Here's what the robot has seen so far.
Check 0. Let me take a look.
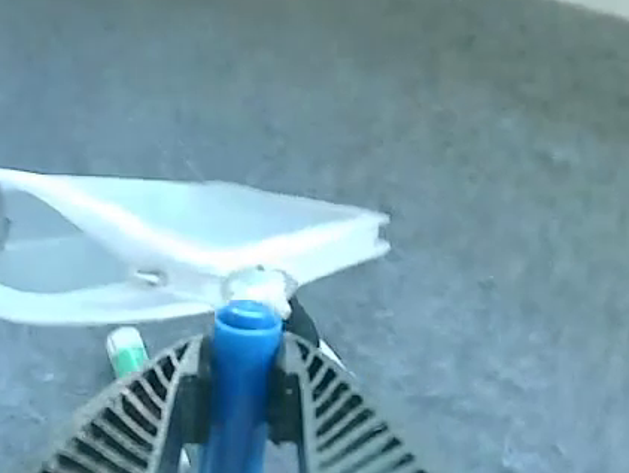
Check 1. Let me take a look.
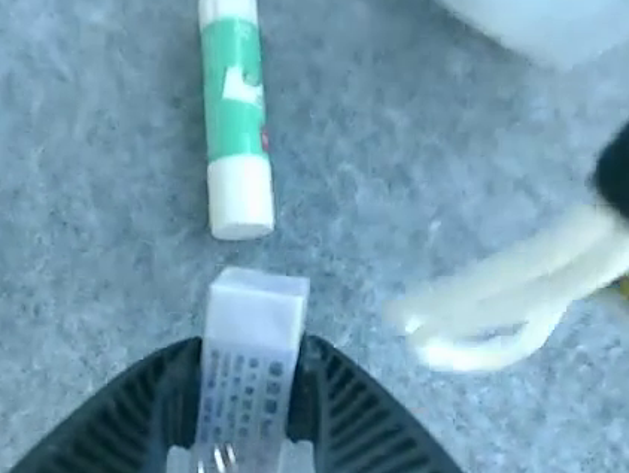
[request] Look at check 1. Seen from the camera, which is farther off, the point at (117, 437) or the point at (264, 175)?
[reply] point at (264, 175)
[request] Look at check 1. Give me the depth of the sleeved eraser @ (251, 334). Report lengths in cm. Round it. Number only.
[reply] 11
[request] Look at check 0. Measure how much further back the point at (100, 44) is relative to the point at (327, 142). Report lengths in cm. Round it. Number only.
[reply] 8
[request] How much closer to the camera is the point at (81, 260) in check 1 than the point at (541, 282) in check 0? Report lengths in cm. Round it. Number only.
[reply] 15
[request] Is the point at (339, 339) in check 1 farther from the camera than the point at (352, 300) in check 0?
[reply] No
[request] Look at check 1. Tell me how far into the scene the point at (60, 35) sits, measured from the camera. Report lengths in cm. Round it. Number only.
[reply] 23
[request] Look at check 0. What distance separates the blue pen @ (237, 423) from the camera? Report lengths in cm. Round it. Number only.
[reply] 13
